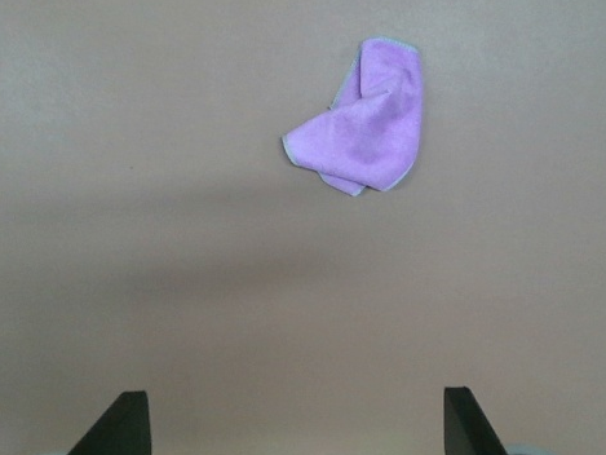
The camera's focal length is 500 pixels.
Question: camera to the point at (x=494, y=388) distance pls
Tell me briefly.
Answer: The depth of the point at (x=494, y=388) is 68.1 cm.

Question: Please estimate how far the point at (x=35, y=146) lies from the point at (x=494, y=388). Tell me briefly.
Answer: The estimated distance from the point at (x=494, y=388) to the point at (x=35, y=146) is 68.9 cm.

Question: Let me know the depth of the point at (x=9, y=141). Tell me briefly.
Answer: The point at (x=9, y=141) has a depth from the camera of 65.4 cm.

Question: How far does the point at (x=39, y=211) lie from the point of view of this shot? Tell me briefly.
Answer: The point at (x=39, y=211) sits 67.4 cm from the camera.

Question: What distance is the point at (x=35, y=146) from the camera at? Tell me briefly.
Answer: The point at (x=35, y=146) lies at roughly 65.3 cm from the camera.

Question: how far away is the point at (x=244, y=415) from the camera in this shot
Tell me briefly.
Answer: Measured from the camera, the point at (x=244, y=415) is 72.3 cm away.

